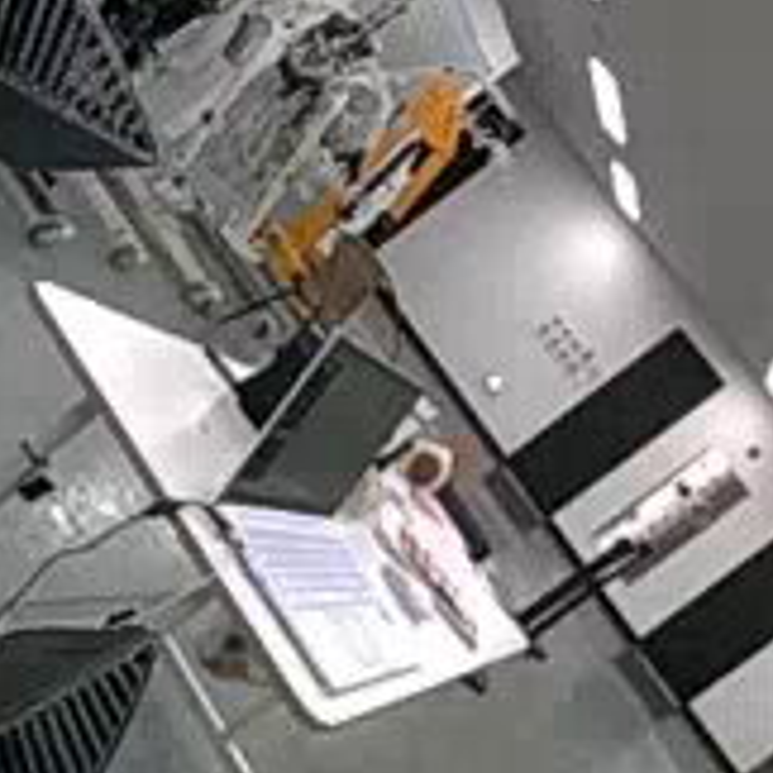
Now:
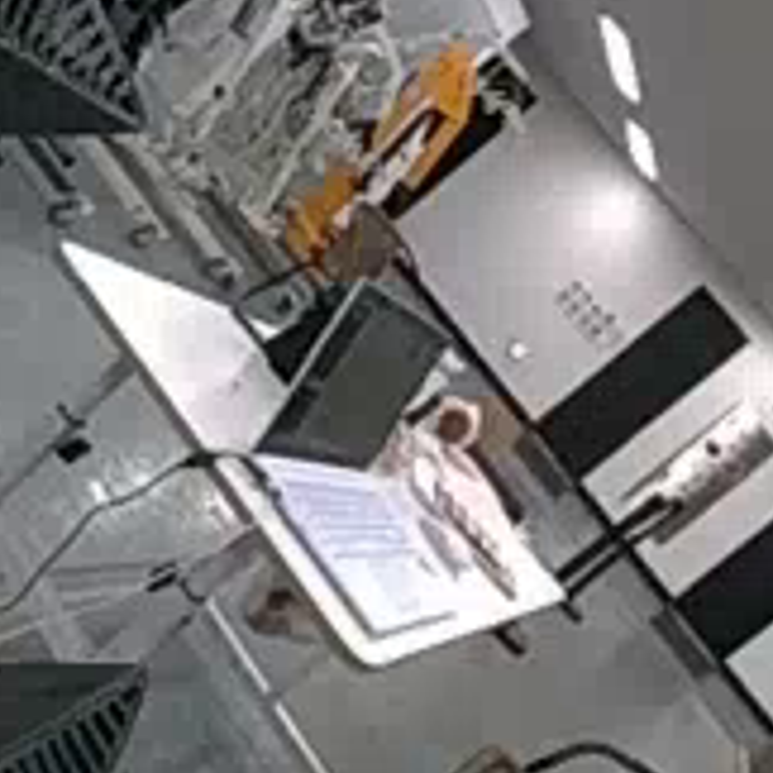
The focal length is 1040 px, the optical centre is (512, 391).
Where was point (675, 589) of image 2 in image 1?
[640, 629]
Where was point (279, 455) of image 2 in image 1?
[244, 503]
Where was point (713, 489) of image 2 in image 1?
[681, 531]
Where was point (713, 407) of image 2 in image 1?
[685, 450]
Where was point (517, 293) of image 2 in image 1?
[497, 326]
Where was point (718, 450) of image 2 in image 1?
[688, 493]
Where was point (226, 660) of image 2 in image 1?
[182, 697]
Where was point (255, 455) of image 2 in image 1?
[219, 504]
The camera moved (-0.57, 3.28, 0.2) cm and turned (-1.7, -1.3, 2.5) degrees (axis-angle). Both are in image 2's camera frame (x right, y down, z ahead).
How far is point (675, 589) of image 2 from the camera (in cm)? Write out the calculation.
In image 1: (640, 629)
Lens distortion: small
Corrected for the turn = (640, 629) rotated by (1.7, 1.3, -2.5) degrees = (673, 591)
Disparity in x = 673 - 675 = -2 px, too small to triangulate
Estimated depth ≈ 995.3 cm
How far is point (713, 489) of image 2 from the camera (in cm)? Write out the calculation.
In image 1: (681, 531)
Lens distortion: small
Corrected for the turn = (681, 531) rotated by (1.7, 1.3, -2.5) degrees = (710, 492)
Disparity in x = 710 - 713 = -3 px, too small to triangulate
Estimated depth ≈ 998.6 cm
